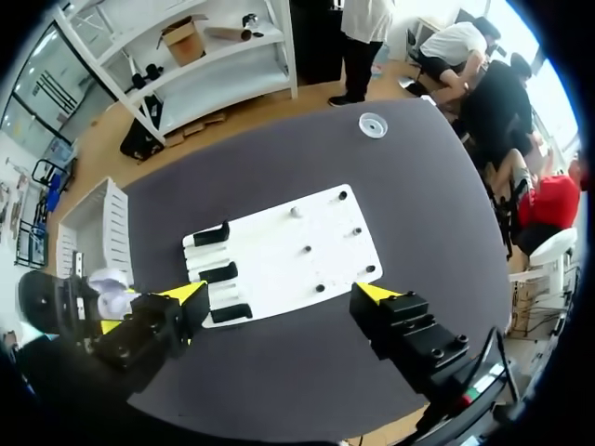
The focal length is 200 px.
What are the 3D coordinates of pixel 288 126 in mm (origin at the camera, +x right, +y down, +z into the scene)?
(5, -181, 366)

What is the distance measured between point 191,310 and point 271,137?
34.6 centimetres

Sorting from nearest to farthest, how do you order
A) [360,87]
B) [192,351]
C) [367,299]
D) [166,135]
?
[367,299] < [192,351] < [360,87] < [166,135]

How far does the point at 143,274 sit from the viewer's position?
0.30 meters

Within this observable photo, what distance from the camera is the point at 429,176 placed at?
0.31 metres

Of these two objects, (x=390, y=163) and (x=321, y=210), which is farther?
(x=390, y=163)

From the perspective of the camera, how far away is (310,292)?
27.0 centimetres

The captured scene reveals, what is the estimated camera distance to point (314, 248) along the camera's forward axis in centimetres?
28.8

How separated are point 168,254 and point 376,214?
0.37 meters

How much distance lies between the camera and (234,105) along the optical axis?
137.4 cm

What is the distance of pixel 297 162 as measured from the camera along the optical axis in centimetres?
33.9

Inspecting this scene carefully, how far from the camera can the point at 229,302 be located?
10.75 inches

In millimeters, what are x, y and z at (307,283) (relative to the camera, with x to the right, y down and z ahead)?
(31, 97, 274)

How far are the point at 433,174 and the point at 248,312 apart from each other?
41.5 centimetres

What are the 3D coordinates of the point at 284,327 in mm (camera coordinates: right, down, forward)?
(-2, 165, 261)

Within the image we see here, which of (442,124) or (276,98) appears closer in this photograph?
(442,124)

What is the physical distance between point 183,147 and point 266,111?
690 mm

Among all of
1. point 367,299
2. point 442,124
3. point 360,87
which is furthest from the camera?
point 360,87

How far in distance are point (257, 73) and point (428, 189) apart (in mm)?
1550

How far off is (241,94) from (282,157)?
1.22 meters

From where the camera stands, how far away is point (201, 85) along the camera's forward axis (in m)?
1.31

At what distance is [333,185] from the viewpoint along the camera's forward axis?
1.051 feet

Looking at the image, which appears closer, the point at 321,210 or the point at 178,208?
the point at 321,210
